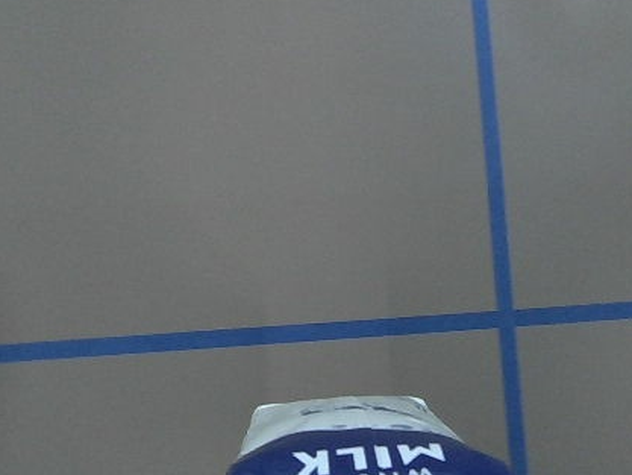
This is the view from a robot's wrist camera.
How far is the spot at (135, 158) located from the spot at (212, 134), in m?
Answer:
Approximately 0.047 meters.
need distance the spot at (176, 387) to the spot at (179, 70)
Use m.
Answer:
I'd say 0.185 meters.
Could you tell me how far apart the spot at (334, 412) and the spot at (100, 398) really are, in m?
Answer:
The distance is about 0.193 meters.
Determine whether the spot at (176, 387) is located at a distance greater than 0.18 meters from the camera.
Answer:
yep
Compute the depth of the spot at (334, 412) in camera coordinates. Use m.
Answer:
Roughly 0.251 meters from the viewpoint.
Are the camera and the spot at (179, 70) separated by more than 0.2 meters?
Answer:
yep
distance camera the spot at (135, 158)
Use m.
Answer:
About 0.413 meters from the camera.
